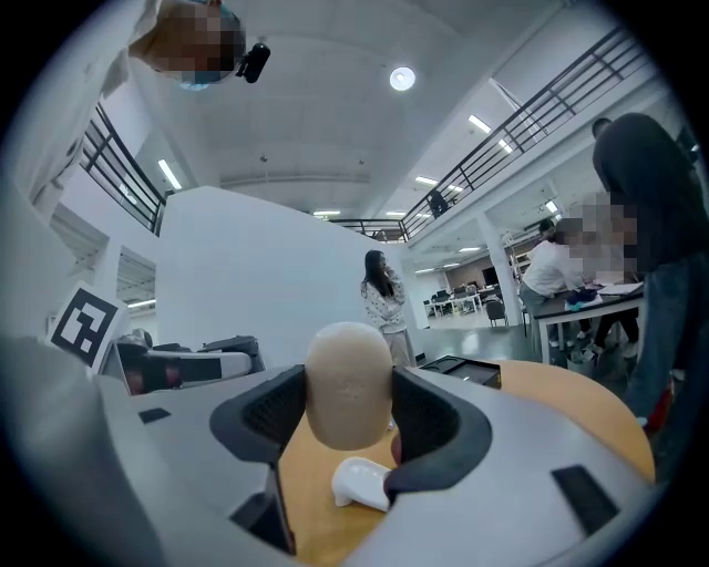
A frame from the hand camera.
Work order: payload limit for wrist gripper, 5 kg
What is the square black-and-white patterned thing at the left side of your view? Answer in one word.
Marker

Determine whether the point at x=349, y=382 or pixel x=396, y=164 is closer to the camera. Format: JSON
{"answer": "point at x=349, y=382"}

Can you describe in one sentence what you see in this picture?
My gripper is holding a pale, egg-shaped object above a round wooden table with a white item and a black tray on it, in a large white indoor workspace with several people around.

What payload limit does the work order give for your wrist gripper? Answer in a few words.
5 kg

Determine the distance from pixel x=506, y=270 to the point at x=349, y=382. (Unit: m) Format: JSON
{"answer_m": 3.51}

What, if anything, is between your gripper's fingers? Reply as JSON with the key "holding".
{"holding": "pale beige egg-shaped object"}

